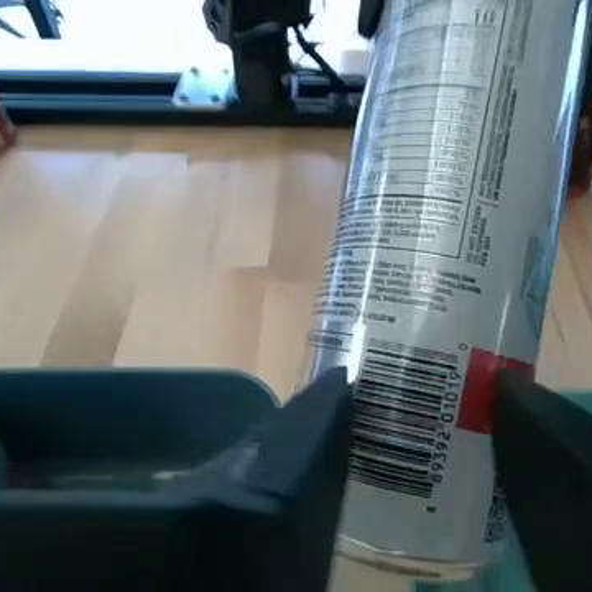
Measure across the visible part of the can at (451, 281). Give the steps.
Real span: about 4.8 cm
Edges: (328, 261), (549, 297)
Apparent span = sqrt((549 - 328)^2 + (297 - 261)^2) = 224 px
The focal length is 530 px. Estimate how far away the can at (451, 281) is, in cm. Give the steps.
Depth = focal length * real span / apparent span = 530 * 4.8 / 224 = 11.4 cm
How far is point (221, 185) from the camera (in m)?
0.470
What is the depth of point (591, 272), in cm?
41.5
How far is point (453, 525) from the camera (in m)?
0.099
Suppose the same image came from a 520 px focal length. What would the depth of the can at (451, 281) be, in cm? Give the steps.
Depth = focal length * real span / apparent span = 520 * 4.8 / 224 = 11.1 cm
